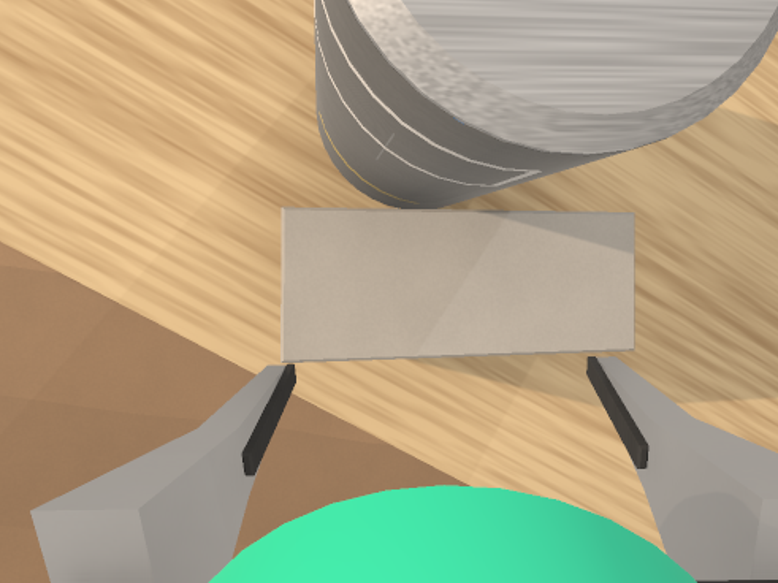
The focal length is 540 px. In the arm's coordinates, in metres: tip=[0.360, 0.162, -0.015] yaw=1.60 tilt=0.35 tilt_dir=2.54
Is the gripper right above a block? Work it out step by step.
Block: pixel (453, 282)
Going straight down, the gripper lands at: (428, 357)
Gap right in the picture ≈ 0.008 m
Gap up in the picture ≈ 0.018 m
Picture right, in the arm's axes = (cos(yaw), sin(yaw)) = (cos(1.60), sin(1.60)) = (-0.029, 1.000)
Picture up, in the arm's axes = (-sin(yaw), cos(yaw)) = (-1.000, -0.029)
Move = gap right * picture right + gap up * picture up = 0.008 * (-0.029, 1.000) + 0.018 * (-1.000, -0.029) = (-0.018, 0.007) m
New position = tip + move = (0.360, 0.162) + (-0.018, 0.007) = (0.342, 0.169) m
Length of the move = sqrt((-0.018)^2 + 0.007^2) = 0.019 m
Lined up (within 0.02 m)? 0.019 < 0.02, so yes
